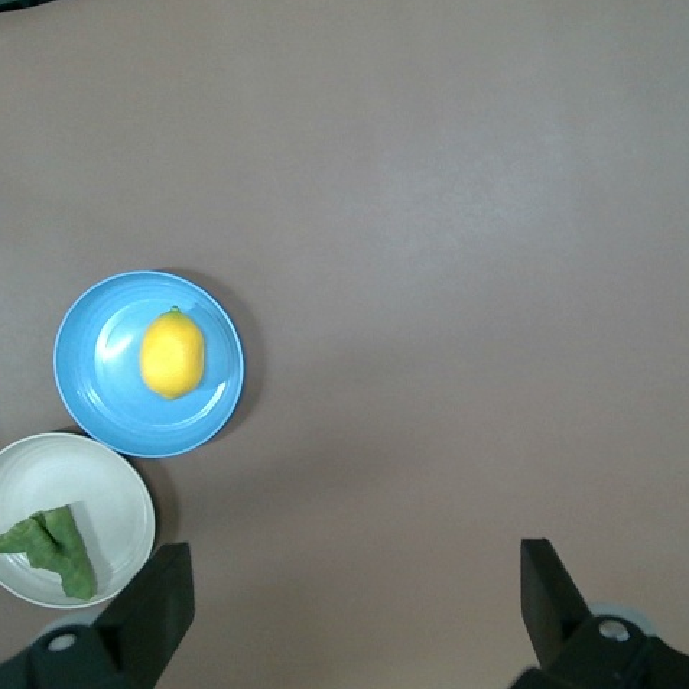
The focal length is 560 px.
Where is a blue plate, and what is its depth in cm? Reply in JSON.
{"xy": [107, 399], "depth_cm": 60.2}
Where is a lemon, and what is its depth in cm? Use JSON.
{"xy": [171, 357], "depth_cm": 54.5}
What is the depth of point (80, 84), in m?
0.574
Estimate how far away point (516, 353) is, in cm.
61.3
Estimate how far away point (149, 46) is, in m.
0.571
